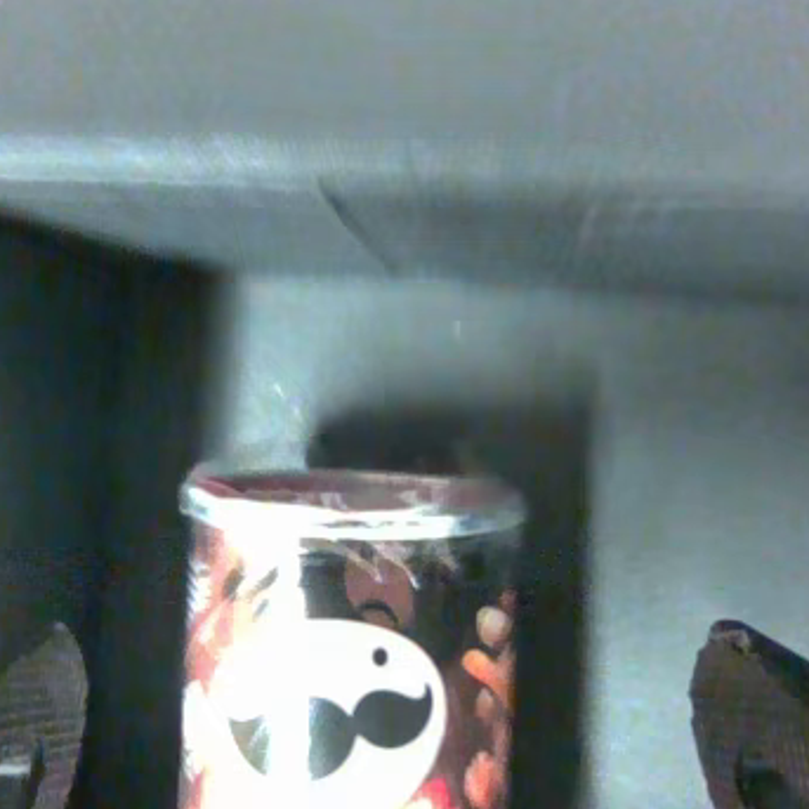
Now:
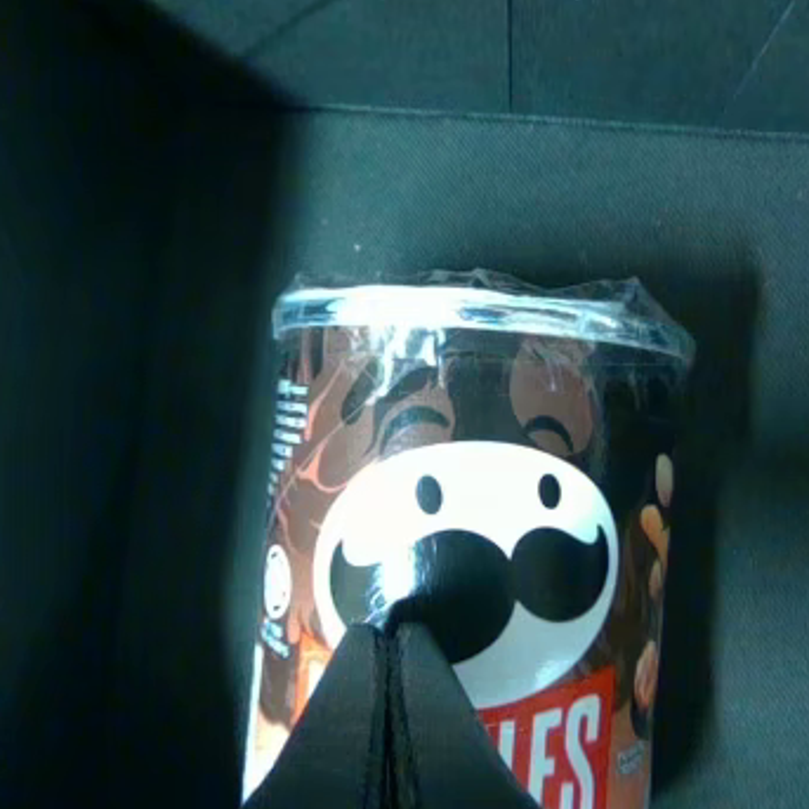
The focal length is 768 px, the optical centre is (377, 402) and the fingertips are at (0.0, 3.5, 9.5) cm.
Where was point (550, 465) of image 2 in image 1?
[380, 638]
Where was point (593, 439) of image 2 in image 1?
[414, 613]
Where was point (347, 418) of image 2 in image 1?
[228, 598]
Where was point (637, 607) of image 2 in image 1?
[463, 731]
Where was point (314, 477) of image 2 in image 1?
[208, 641]
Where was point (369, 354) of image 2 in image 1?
[237, 555]
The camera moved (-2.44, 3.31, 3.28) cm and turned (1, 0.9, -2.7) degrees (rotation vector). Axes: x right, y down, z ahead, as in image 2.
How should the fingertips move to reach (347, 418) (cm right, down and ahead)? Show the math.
In image 1: (228, 598)
Lens distortion: small
With the camera's turn undone = (228, 598) rotated by (-1, -0.9, 2.7) degrees = (205, 605)
Disparity in y = 605 - 418 = 187 px
Pixels from centre = 605 - 402 = 203 px
Depth = (focal length * move down - pixels from centre * move ahead) / disparity = (768 * 3.31 - 203 * 3.28) / 187 = (2542.08 - 665.84) / 187 = 1876.24 / 187 = 10.0 cm
Right of the camera = (x - centre x) * depth / focal length = (347 - 377) * 10.0 / 768 = -0.4 cm
Down from the camera = (y - centre y) * depth / focal length = (418 - 402) * 10.0 / 768 = 0.2 cm
From the fingertips = (right, down, depth) - fingertips = (-0.4, 0.2, 10.0) - (0.0, 3.5, 9.5) = (-0.4, -3.3, 0.5) cm
Would closing now pinch that exact spot? no
